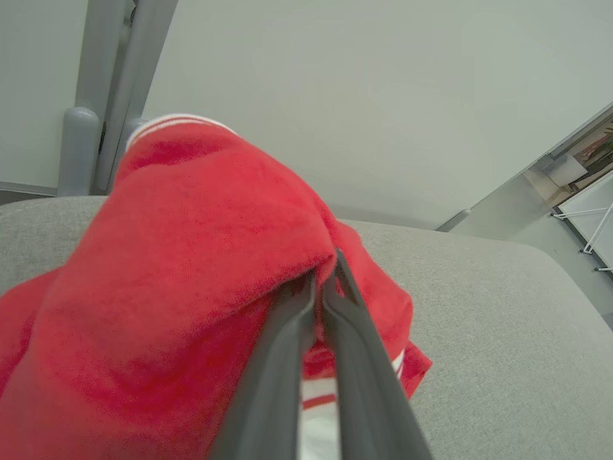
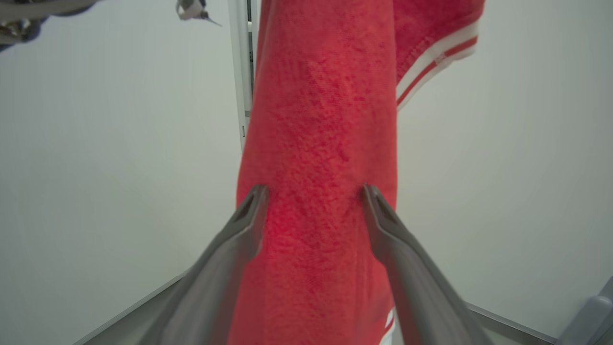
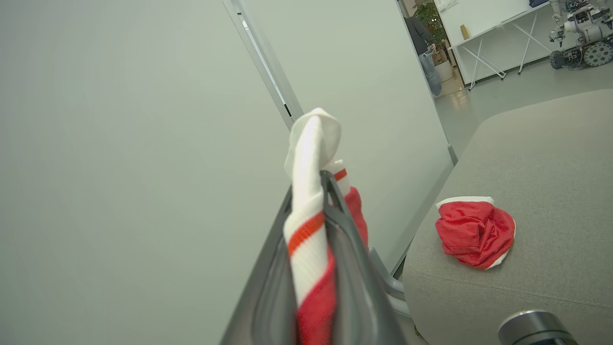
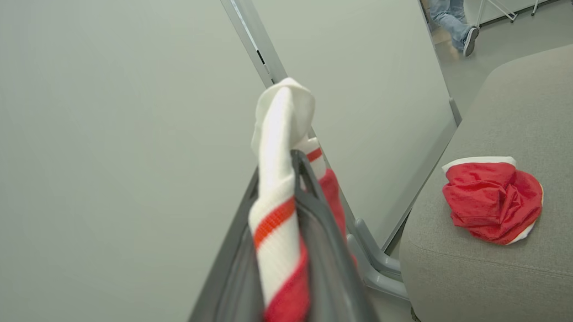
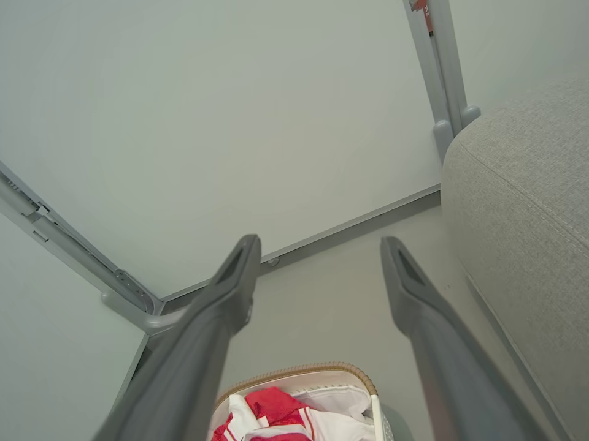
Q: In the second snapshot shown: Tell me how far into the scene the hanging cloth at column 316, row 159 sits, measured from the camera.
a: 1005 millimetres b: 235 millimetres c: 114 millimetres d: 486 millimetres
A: c
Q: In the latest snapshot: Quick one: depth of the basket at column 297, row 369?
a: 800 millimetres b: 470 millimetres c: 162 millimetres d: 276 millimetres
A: b
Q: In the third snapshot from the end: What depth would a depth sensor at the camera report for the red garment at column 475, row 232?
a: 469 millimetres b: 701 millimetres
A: a
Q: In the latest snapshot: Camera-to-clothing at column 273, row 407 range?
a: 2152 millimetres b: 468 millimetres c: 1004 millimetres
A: b
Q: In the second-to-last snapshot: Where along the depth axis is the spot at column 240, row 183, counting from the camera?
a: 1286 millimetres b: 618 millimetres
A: b
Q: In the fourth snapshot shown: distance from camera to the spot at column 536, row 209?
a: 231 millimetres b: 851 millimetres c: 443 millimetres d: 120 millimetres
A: c
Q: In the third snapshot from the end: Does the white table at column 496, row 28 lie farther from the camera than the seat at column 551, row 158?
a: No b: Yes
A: b
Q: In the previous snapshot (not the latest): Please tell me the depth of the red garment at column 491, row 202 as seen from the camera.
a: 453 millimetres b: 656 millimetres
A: a
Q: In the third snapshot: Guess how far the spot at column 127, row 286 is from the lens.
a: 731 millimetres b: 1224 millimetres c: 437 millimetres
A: c
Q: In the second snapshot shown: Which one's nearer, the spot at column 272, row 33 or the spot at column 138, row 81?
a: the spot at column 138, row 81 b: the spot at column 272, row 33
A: b
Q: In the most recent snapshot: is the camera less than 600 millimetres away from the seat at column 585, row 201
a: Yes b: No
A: a
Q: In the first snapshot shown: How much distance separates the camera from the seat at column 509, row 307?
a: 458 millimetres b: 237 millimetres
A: a
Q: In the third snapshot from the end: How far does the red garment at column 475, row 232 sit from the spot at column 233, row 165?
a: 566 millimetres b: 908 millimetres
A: a
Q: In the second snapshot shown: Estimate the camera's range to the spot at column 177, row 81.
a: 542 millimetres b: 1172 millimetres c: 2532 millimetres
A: a
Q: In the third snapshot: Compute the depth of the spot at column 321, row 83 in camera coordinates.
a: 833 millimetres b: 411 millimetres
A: a
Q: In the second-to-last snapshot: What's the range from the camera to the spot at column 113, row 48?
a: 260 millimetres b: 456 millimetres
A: b
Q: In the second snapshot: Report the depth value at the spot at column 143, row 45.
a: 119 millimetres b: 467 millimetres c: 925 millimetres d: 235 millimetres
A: b
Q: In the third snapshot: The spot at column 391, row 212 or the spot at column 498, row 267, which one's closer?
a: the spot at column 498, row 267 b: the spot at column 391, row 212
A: a
